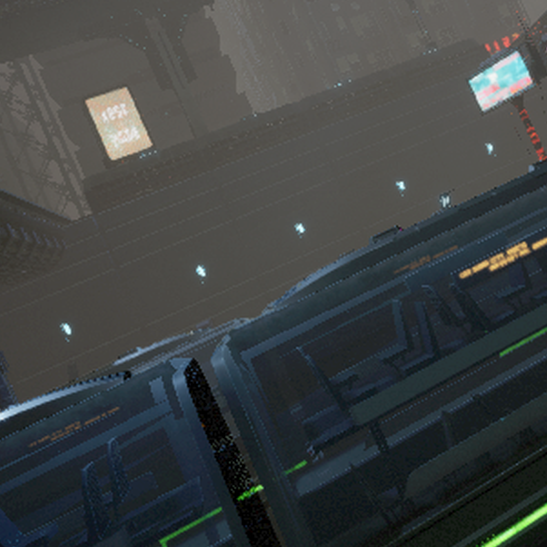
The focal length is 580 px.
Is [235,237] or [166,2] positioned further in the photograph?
[166,2]

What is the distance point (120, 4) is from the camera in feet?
111

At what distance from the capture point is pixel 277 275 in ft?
102

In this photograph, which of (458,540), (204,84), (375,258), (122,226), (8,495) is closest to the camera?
(458,540)

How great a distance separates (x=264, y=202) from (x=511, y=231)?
46.9ft

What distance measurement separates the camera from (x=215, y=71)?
42084mm

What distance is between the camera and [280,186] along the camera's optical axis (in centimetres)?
3124

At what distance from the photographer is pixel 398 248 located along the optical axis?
307 inches

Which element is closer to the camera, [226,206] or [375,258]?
[375,258]

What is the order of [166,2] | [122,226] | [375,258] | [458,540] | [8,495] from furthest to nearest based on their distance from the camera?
[166,2] > [122,226] > [8,495] > [375,258] > [458,540]

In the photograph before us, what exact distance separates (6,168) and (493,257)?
4418 cm

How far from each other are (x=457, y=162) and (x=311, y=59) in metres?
17.0

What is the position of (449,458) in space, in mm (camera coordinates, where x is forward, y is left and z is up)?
(6881, -2121, -2174)

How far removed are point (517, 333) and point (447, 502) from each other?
84.1 inches

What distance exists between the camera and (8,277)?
27323mm

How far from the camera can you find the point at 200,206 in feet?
102

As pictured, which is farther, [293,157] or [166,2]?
[166,2]

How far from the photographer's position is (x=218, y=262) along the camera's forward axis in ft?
102

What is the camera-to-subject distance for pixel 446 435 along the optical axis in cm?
879

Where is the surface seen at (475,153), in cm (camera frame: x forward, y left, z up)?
(3198, -1183, 705)

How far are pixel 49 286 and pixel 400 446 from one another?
81.3 feet

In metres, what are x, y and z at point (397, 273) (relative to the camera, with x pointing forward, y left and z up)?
(13.68, -3.00, 0.03)

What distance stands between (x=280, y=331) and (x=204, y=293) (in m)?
4.33
